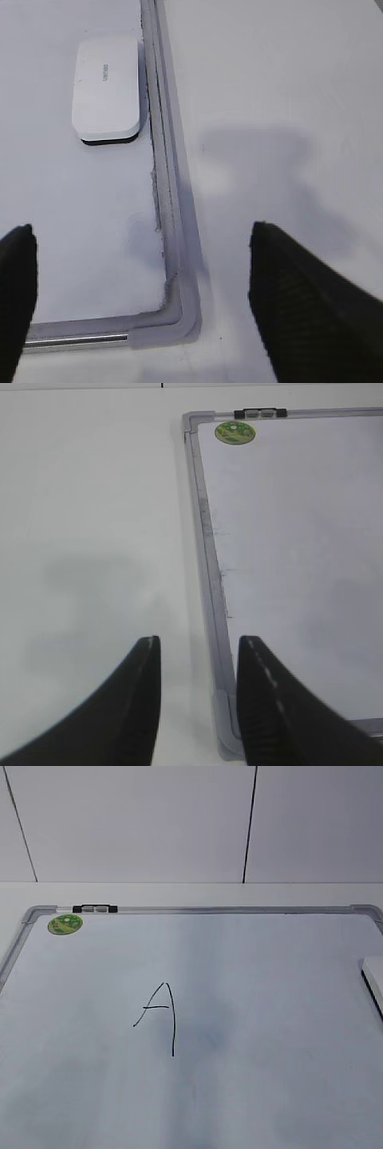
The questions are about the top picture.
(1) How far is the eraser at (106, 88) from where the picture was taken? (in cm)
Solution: 39.5 cm
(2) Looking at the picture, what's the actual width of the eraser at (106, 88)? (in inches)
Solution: 2.5 in
